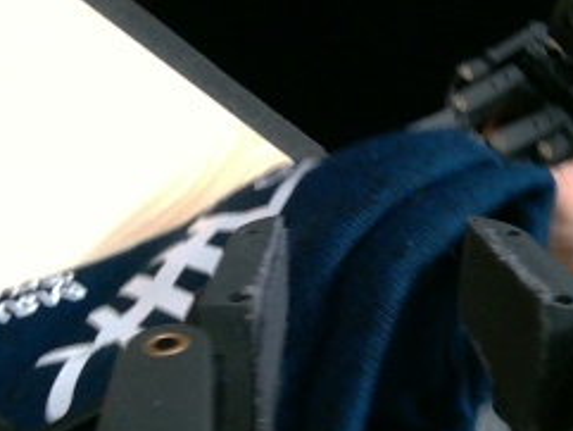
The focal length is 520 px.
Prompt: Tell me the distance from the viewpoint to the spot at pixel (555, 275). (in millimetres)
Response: 79 millimetres

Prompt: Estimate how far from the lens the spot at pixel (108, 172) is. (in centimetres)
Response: 39.6 centimetres

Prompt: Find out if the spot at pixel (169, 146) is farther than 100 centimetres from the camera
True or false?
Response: false

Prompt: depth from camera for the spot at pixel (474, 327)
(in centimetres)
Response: 9.7 centimetres

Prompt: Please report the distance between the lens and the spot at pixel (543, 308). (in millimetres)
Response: 72 millimetres

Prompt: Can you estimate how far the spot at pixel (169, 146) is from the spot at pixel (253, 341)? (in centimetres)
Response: 39.2 centimetres

